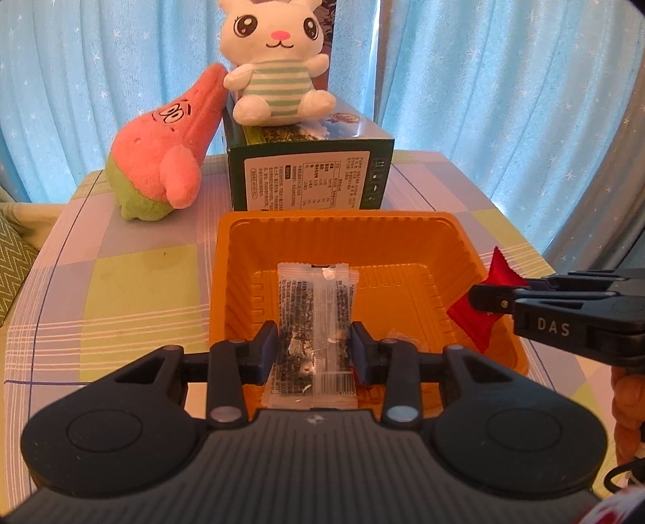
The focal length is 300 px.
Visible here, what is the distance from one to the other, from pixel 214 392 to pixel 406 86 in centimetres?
74.0

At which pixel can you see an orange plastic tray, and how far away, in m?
[439, 238], 0.348 m

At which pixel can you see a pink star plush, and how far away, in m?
[169,153], 0.342 m

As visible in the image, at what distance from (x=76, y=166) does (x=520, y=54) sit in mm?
1296

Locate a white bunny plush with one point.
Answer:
(278, 69)

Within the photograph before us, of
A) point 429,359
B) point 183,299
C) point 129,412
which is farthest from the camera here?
point 183,299

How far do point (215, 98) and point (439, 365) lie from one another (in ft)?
1.394

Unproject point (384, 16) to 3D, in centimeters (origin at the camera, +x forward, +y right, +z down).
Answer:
(43.2, 13.2, -45.6)

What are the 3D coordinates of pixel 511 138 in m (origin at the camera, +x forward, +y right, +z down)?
(0.630, 0.519, -0.306)

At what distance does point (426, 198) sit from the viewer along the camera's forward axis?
501mm

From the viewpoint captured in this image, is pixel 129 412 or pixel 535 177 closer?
pixel 129 412

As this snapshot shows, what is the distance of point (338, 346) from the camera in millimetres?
144

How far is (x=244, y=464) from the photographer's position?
0.145 ft

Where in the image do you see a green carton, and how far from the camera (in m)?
(311, 177), 0.359 m

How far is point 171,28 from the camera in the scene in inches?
18.80

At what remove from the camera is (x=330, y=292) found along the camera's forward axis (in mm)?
160

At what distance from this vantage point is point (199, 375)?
0.089 meters

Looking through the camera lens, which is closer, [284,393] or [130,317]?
[284,393]

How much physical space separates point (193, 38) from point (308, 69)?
0.428 m

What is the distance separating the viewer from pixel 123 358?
9.84 inches

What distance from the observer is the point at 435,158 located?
63.2 centimetres
